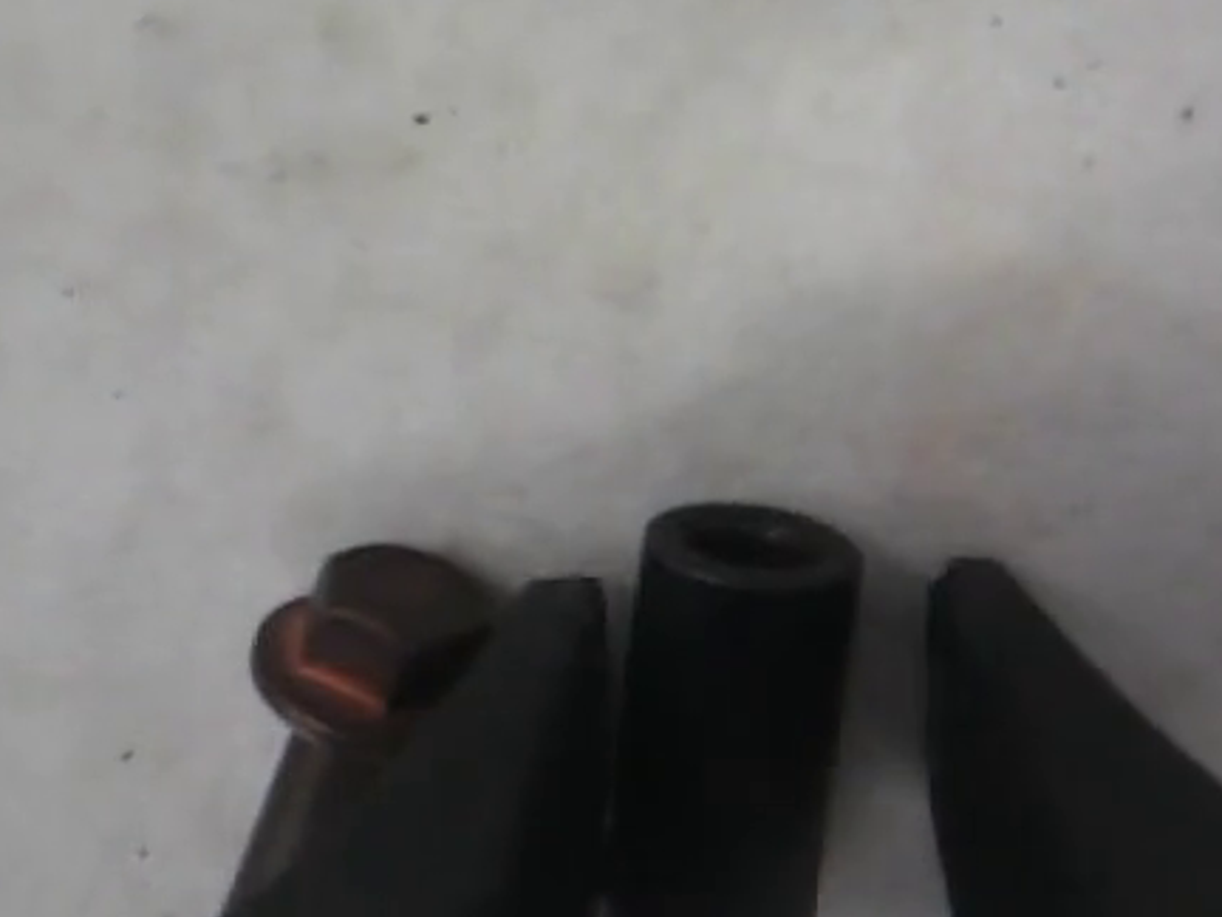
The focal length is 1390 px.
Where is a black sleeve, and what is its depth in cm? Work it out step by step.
Location: (736, 759)
Opposite edges: (616, 731), (835, 761)
Size in pixels = √((835 - 616)² + (761 - 731)²) = 221 px
True size ≈ 1.7 cm
Depth = focal length × true size / size in pixels = 1390 × 1.7 / 221 = 10.7 cm
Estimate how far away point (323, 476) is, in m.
0.121
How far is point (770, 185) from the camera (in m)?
0.114
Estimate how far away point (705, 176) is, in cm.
11.4
